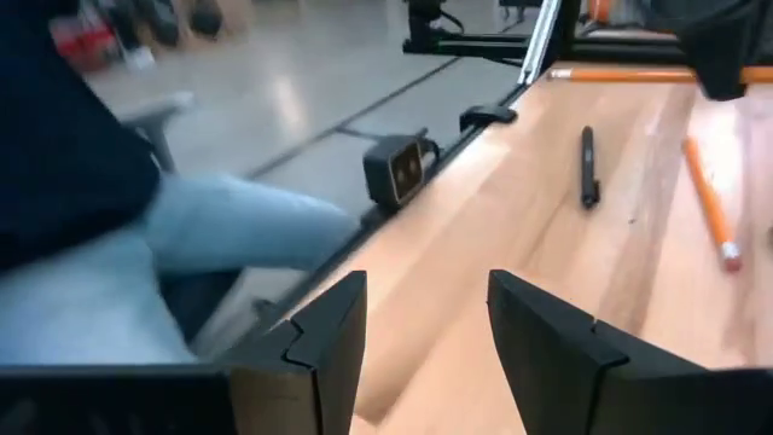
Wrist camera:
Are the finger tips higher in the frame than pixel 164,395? Yes
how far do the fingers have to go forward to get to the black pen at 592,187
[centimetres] 20 centimetres
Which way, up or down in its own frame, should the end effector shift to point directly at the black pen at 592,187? Down
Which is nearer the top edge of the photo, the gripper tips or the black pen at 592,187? The black pen at 592,187
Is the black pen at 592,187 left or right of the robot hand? Right
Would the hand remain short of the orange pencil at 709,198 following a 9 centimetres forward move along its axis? Yes
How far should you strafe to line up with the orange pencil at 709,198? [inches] 9 inches right
